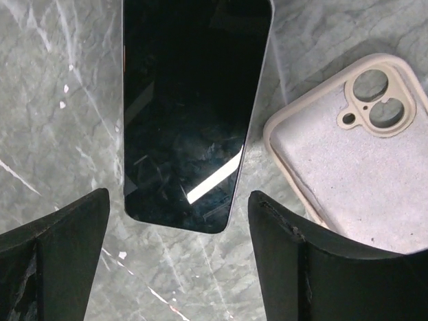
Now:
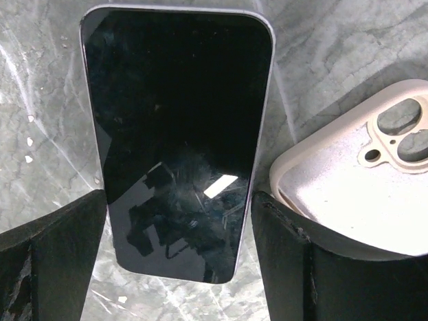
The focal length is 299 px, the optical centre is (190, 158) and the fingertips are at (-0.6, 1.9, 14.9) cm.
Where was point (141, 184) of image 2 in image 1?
[155, 132]
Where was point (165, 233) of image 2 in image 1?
[170, 180]
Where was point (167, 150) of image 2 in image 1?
[181, 101]
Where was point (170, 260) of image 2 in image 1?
[171, 208]
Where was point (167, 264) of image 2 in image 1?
[168, 213]
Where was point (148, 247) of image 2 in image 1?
[153, 196]
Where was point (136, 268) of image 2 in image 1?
[140, 217]
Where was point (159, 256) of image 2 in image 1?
[161, 205]
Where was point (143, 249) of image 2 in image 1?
[148, 198]
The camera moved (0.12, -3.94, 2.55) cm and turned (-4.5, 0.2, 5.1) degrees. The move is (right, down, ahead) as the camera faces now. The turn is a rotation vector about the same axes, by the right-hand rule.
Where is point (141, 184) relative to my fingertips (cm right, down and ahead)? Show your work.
In image 1: (155, 132)
Lens distortion: small
Without the rotation = (155, 132) rotated by (4.5, -0.2, -5.1) degrees = (150, 111)
Disparity in y = 111 - 184 = -73 px
Pixels from centre = 111 - 158 = -47 px
Depth = (focal length * move down - pixels from centre * move ahead) / disparity = (299 * (-3.94) - (-47) * 2.55) / (-73) = (-1178.06 - (-119.85)) / (-73) = -1058.21 / (-73) = 14.5 cm
Right of the camera = (x - centre x) * depth / focal length = (141 - 190) * 14.5 / 299 = -2.4 cm
Down from the camera = (y - centre y) * depth / focal length = (184 - 158) * 14.5 / 299 = 1.3 cm
Offset = (right, down, depth) - fingertips = (-2.4, 1.3, 14.5) - (-0.6, 1.9, 14.9) = (-1.8, -0.6, -0.4) cm
Is that point where the fingertips would close? yes
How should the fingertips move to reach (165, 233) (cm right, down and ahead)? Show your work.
In image 1: (170, 180)
Lens distortion: small
Without the rotation = (170, 180) rotated by (4.5, -0.2, -5.1) degrees = (170, 158)
Disparity in y = 158 - 233 = -75 px
Pixels from centre = 158 - 158 = 0 px
Depth = (focal length * move down - pixels from centre * move ahead) / disparity = (299 * (-3.94) - 0 * 2.55) / (-75) = (-1178.06 - 0) / (-75) = -1178.06 / (-75) = 15.7 cm
Right of the camera = (x - centre x) * depth / focal length = (165 - 190) * 15.7 / 299 = -1.3 cm
Down from the camera = (y - centre y) * depth / focal length = (233 - 158) * 15.7 / 299 = 3.9 cm
Offset = (right, down, depth) - fingertips = (-1.3, 3.9, 15.7) - (-0.6, 1.9, 14.9) = (-0.7, 2.0, 0.8) cm
Is that point where the fingertips would close? no
